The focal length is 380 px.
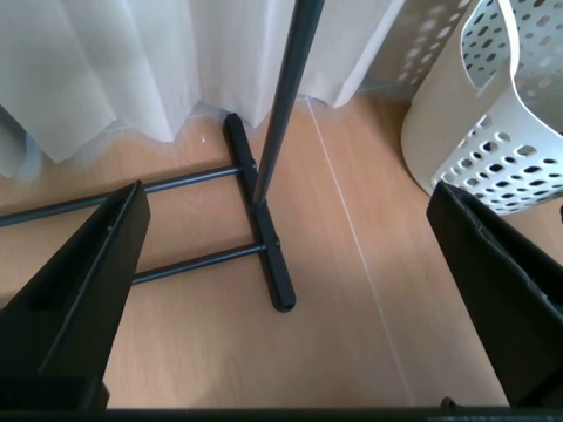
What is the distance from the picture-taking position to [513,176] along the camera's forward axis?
0.62 metres

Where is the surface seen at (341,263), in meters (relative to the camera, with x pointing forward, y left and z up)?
(0.760, -0.117, -0.102)

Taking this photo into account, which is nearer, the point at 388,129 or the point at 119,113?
the point at 119,113

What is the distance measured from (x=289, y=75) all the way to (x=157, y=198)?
1.520 feet

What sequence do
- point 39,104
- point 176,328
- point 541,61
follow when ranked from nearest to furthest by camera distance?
point 39,104 < point 176,328 < point 541,61

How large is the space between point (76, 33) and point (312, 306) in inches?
23.02

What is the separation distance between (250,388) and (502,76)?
1.982 ft

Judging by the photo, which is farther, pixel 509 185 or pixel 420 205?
pixel 420 205

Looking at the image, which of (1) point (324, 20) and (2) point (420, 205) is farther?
(2) point (420, 205)

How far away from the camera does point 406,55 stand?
31.58 inches

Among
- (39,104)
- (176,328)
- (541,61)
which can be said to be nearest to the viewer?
(39,104)

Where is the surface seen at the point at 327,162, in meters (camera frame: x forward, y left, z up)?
(0.836, -0.098, 0.105)

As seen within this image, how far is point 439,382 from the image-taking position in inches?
27.78

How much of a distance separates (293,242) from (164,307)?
272 mm

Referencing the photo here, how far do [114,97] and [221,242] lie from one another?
323 millimetres

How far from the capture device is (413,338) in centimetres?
72.8

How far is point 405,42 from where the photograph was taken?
30.30 inches

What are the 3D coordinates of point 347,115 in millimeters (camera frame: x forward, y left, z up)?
(885, -149, 218)

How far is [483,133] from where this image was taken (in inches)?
22.94

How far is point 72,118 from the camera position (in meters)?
0.64

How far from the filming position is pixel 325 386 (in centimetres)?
67.6

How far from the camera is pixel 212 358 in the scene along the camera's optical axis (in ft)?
2.18

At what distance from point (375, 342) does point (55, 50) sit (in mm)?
707
